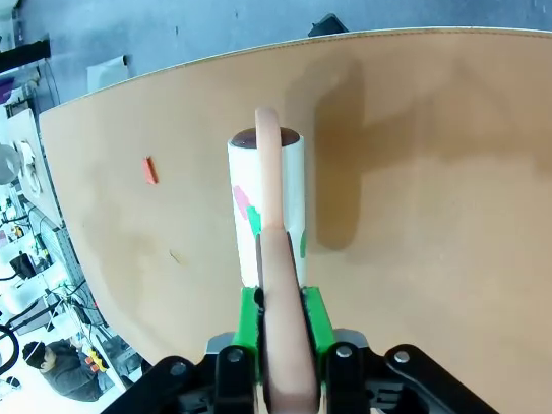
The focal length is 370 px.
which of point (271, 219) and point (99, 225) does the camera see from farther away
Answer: Point (99, 225)
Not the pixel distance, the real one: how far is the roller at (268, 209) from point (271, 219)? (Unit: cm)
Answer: 0.5 cm
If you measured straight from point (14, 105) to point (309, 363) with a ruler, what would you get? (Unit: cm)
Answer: 534.8 cm
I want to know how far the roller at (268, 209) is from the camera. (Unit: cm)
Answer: 18.4 cm
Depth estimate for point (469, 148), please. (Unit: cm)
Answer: 17.5 cm
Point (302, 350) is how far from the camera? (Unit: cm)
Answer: 12.4 cm
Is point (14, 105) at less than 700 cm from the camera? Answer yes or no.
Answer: Yes
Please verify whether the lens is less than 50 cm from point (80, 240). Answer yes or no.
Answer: No
